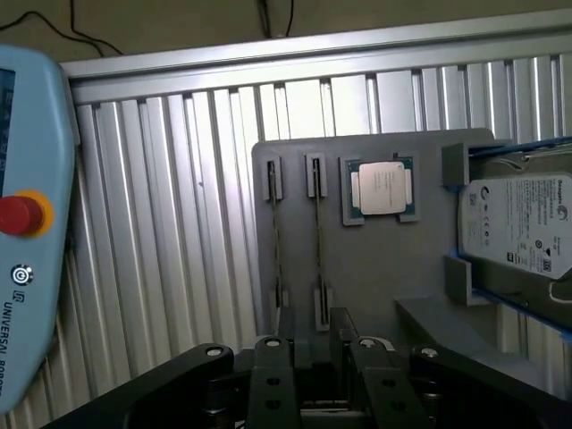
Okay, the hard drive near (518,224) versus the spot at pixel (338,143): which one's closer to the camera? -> The hard drive near (518,224) is the nearer one.
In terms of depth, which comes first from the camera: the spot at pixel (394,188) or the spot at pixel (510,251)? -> Going with the spot at pixel (510,251).
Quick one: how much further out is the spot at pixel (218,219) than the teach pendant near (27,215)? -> by 59 mm
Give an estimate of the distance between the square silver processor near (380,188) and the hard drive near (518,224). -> Estimated: 101 mm.
